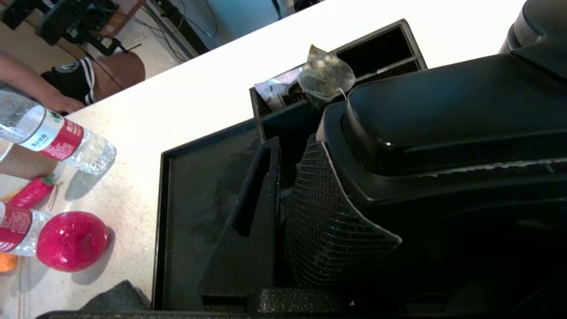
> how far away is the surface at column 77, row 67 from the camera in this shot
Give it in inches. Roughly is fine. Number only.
44
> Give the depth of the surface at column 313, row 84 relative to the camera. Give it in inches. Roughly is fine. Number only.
10
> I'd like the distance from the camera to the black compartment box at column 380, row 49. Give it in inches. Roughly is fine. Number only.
11
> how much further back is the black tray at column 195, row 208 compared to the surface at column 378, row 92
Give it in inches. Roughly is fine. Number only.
12
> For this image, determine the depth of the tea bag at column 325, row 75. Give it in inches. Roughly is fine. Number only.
10
